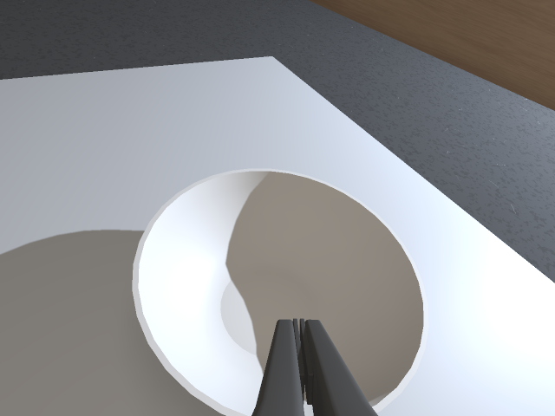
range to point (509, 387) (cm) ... 24.8
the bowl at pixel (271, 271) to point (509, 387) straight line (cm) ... 18.9
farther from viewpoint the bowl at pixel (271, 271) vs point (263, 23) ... point (263, 23)
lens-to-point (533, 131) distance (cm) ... 57.6
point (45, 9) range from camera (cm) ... 50.8
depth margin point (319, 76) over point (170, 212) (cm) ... 32.3
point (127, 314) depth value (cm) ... 22.7
